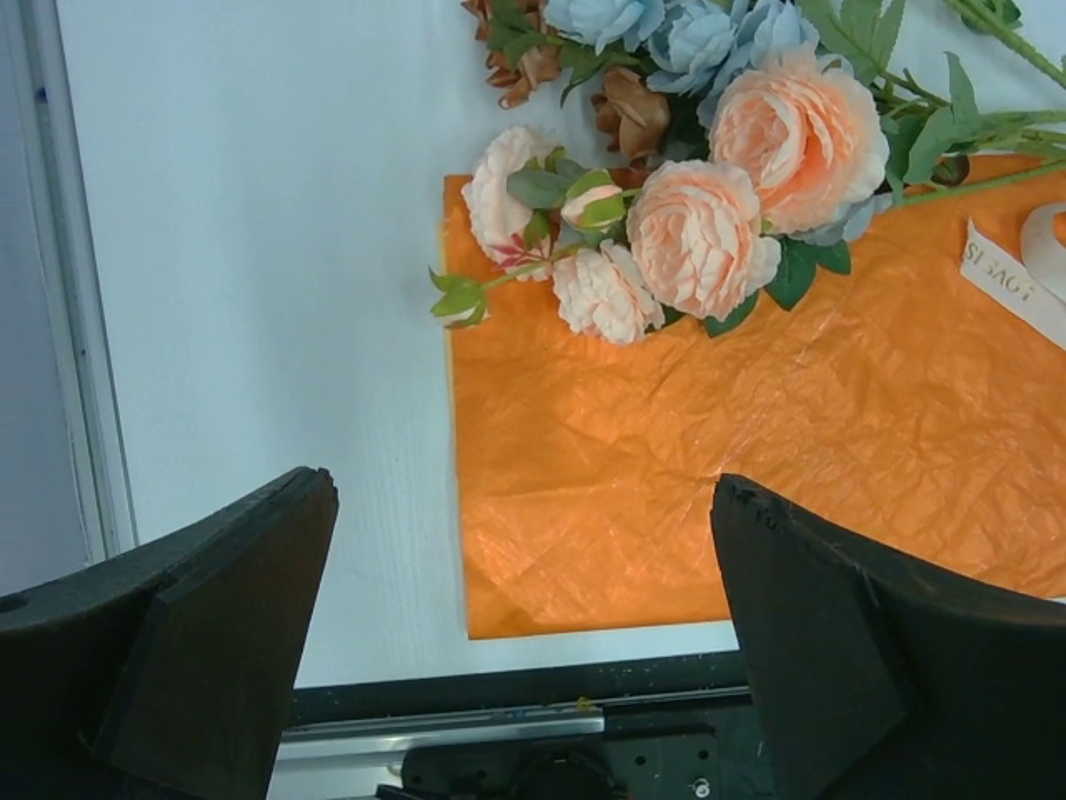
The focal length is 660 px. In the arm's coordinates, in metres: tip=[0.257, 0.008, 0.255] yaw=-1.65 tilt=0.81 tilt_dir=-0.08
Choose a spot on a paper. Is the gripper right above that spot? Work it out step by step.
Paper: at (750, 450)
Going straight down, the gripper lands at: (521, 406)
Gap right in the picture ≈ 0.139 m
Gap up in the picture ≈ -0.026 m
Picture right, in the arm's axes = (cos(yaw), sin(yaw)) = (cos(-1.65), sin(-1.65)) = (-0.079, -0.997)
Picture up, in the arm's axes = (-sin(yaw), cos(yaw)) = (0.997, -0.079)
Move = gap right · picture right + gap up · picture up = 0.139 · (-0.079, -0.997) + (-0.026) · (0.997, -0.079) = (-0.037, -0.137) m
New position = tip + move = (0.257, 0.008) + (-0.037, -0.137) = (0.220, -0.129) m
Length of the move = √((-0.037)² + (-0.137)²) = 0.142 m
Lined up (within 0.02 m)? 0.142 ≥ 0.02, so no
